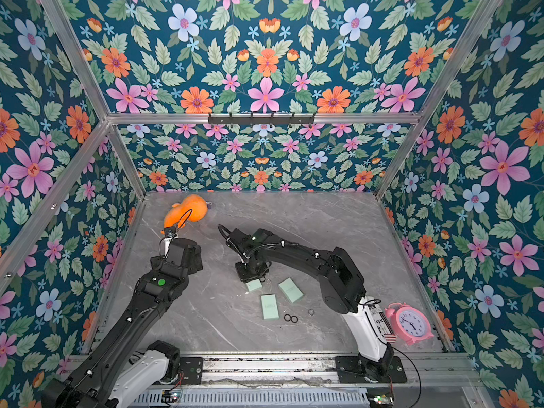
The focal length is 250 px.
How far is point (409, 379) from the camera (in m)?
0.739
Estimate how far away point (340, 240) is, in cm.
106.6
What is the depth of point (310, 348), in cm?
79.9
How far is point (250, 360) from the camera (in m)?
0.783
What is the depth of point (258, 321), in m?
0.855
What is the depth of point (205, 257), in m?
1.006
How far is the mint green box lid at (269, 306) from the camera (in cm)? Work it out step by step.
Opposite edges: (267, 294), (271, 319)
Actual size ≈ 8.3 cm
Apparent size = √((271 − 267)² + (319 − 294)²) = 25 px
Distance = focal length × actual size ÷ apparent size = 250 × 8.3 ÷ 25 = 83.0 cm
